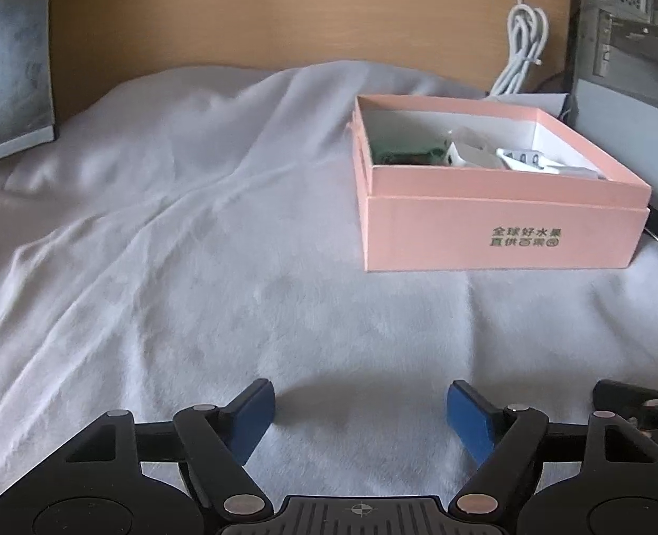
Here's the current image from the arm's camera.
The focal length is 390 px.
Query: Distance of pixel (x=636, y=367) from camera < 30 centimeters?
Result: Yes
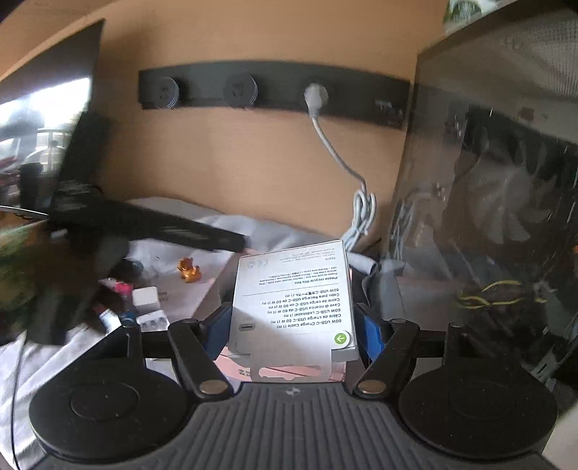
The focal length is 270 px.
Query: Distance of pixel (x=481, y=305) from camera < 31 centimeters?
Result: Yes
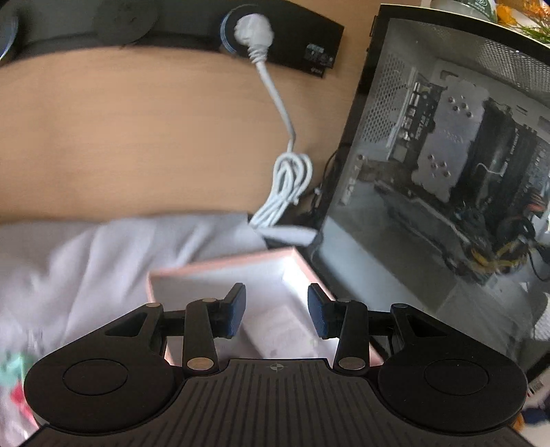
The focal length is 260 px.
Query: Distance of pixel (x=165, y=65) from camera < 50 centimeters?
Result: Yes
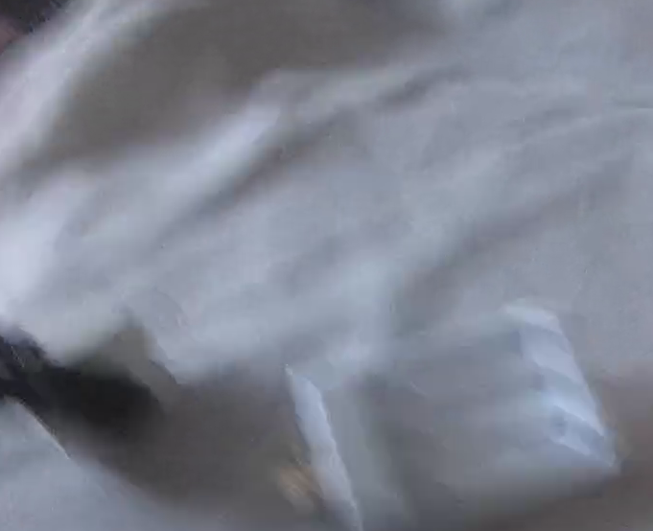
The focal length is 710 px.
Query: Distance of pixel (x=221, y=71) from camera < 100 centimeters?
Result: Yes
